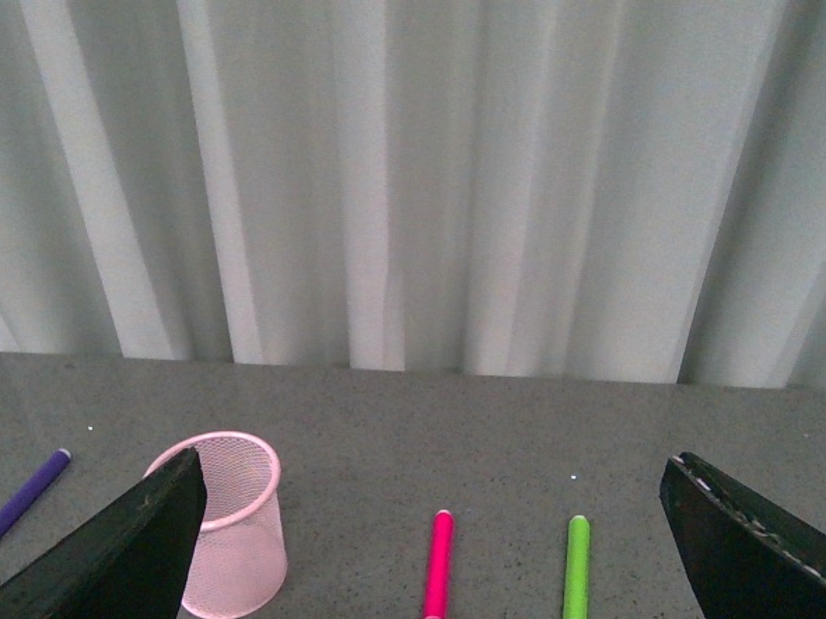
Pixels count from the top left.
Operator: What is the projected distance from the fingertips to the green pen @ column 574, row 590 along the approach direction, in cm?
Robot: 17.2 centimeters forward.
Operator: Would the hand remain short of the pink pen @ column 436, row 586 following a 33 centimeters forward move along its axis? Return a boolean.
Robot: false
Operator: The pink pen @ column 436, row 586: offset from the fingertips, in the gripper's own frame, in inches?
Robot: Shift 1.3 inches right, 10.9 inches down and 7.0 inches forward.
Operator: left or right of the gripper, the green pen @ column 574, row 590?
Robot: Looks like right.
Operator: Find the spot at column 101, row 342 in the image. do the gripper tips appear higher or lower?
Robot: In the image, the gripper tips appear lower than the spot at column 101, row 342.
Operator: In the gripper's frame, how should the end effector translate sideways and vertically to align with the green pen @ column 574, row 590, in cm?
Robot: Go 12.8 centimeters right and 27.2 centimeters down.
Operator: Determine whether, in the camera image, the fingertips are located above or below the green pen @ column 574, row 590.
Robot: In the camera image, the fingertips are above the green pen @ column 574, row 590.
